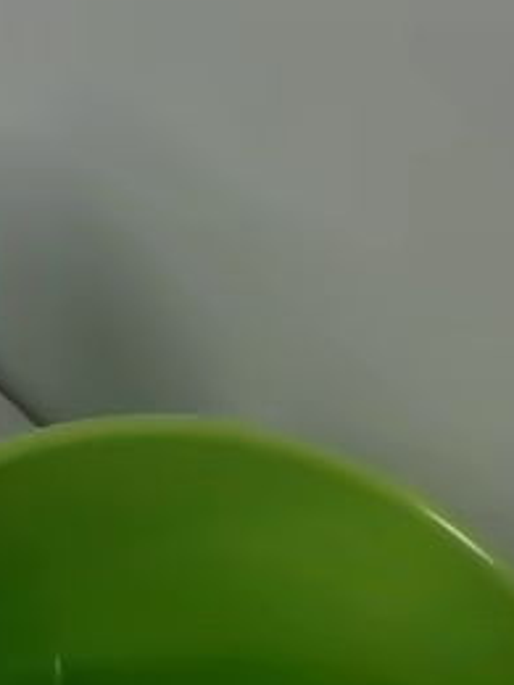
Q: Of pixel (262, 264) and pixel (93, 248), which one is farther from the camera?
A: pixel (93, 248)
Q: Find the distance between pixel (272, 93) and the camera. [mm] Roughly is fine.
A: 289 millimetres
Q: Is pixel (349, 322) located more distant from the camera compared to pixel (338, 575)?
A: yep
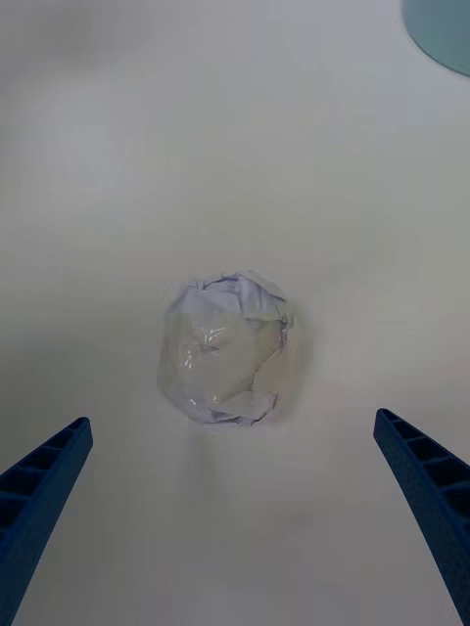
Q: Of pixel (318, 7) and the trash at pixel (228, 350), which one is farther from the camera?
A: pixel (318, 7)
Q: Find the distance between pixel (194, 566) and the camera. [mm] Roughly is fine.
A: 206 millimetres
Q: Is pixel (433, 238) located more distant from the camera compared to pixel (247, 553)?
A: yep
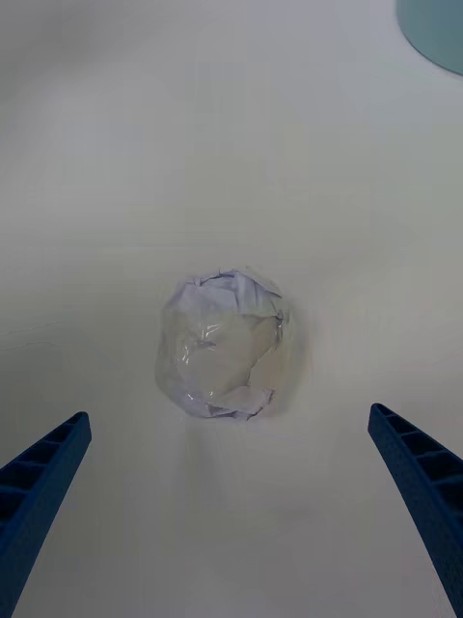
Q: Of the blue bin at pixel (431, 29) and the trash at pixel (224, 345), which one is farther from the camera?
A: the blue bin
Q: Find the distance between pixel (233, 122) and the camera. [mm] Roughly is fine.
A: 289 millimetres
